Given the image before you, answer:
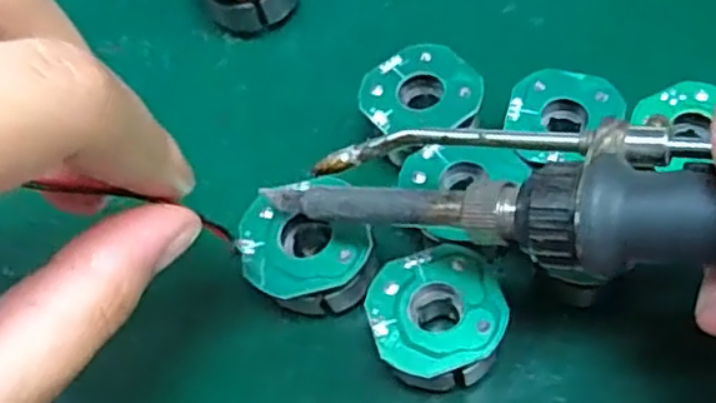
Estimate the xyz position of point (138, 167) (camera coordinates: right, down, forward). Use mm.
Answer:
(-34, -5, 130)

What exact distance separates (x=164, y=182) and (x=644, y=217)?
8.4cm

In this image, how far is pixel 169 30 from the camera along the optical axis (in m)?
0.263

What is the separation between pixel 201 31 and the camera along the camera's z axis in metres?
0.259

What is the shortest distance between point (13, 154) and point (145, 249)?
0.122 ft

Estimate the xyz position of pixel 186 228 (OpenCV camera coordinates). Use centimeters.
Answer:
(-3.0, 0.5, 14.6)

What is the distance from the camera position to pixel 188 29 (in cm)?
26.2

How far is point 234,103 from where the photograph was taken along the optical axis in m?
0.241

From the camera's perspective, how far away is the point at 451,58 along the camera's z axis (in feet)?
0.679

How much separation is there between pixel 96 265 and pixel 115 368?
7.5 cm

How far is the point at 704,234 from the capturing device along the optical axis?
0.376 feet

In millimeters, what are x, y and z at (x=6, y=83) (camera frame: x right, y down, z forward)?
(-42, -14, 106)

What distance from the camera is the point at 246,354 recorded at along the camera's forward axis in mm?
197

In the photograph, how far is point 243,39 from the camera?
0.839 ft

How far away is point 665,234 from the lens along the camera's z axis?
118mm
